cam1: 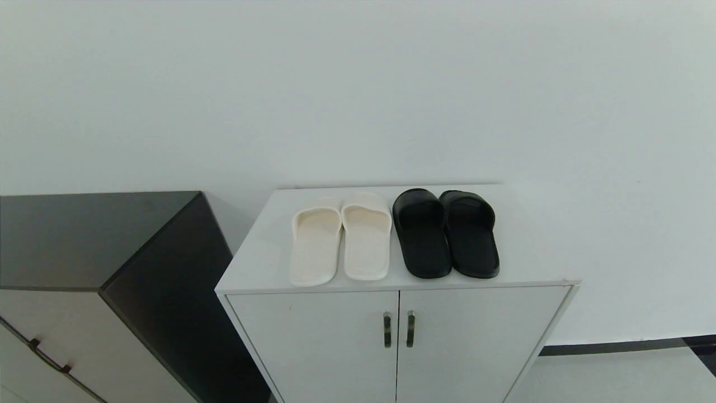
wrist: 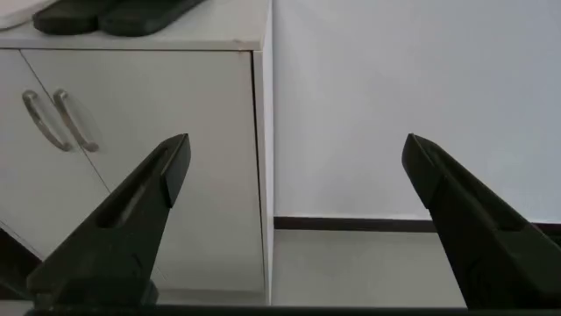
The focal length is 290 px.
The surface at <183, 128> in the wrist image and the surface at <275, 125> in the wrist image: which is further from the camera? the surface at <275, 125> in the wrist image
